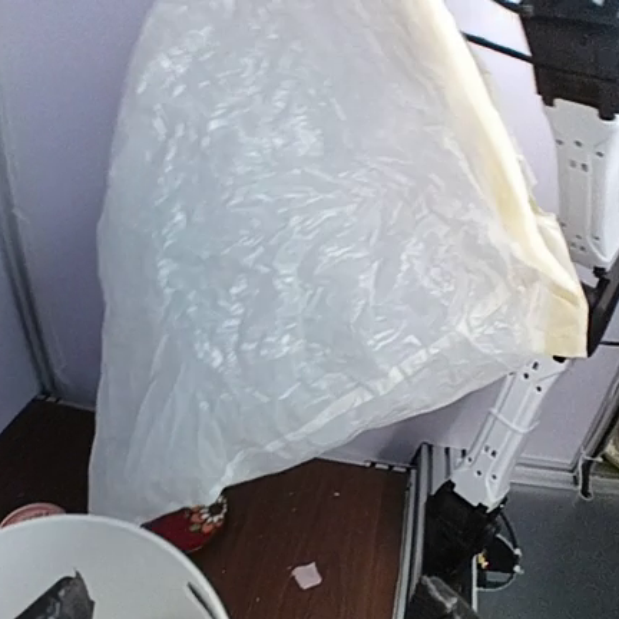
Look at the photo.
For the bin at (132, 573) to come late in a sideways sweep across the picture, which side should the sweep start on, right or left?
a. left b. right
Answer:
b
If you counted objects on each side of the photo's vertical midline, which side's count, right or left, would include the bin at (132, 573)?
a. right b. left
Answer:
b
